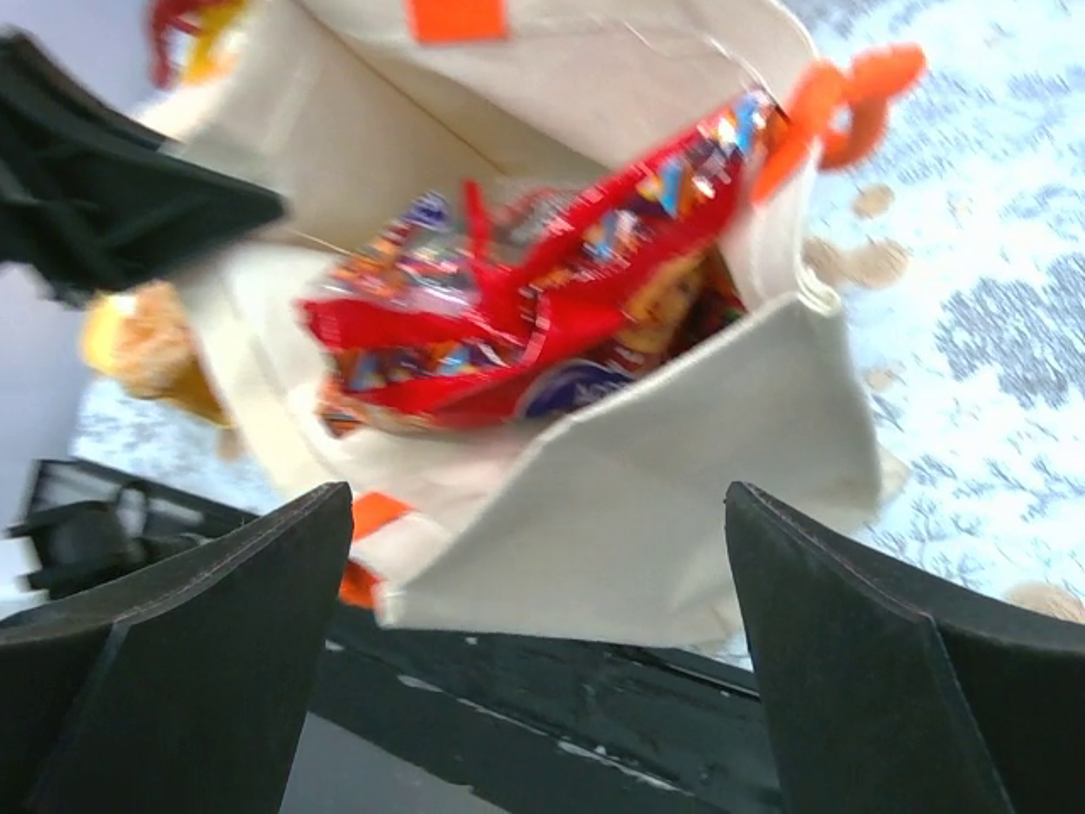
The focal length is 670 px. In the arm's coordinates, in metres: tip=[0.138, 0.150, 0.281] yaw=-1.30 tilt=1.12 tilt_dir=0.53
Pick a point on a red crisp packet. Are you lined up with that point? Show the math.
Red crisp packet: at (477, 317)
Spot straight below the gripper: (760, 526)
Gap right in the image ≈ -0.056 m
Gap up in the image ≈ 0.070 m
Image right, in the arm's axes = (cos(yaw), sin(yaw)) = (cos(-1.30), sin(-1.30)) = (0.267, -0.964)
Image up, in the arm's axes = (-sin(yaw), cos(yaw)) = (0.964, 0.267)
Move = gap right × image right + gap up × image up = -0.056 × (0.267, -0.964) + 0.070 × (0.964, 0.267) = (0.053, 0.073) m
Goal = tip + move = (0.138, 0.150) + (0.053, 0.073) = (0.191, 0.223) m
Length of the move = √(0.053² + 0.073²) = 0.090 m
Lined up (within 0.02 m)? 0.090 ≥ 0.02, so no
